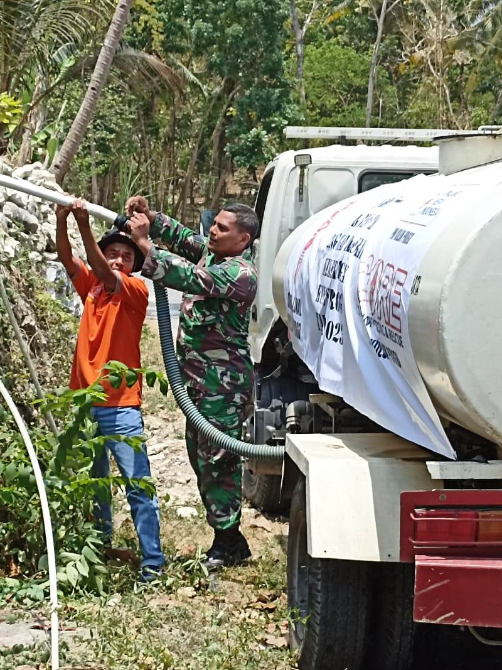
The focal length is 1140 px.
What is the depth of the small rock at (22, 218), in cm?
997.7
